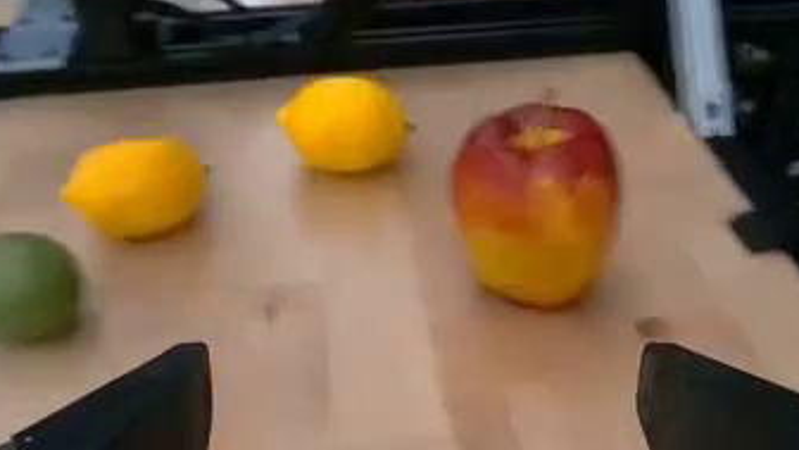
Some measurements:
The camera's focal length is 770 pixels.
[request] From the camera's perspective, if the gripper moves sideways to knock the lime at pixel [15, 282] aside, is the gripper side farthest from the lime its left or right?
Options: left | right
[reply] right
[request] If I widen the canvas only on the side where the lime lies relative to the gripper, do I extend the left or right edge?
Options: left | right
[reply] left
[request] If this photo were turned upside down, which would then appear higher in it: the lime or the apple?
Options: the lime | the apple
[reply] the lime
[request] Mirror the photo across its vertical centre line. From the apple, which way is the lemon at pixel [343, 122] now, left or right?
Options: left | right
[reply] right
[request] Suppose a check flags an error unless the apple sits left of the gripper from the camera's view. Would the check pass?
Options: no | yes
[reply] no
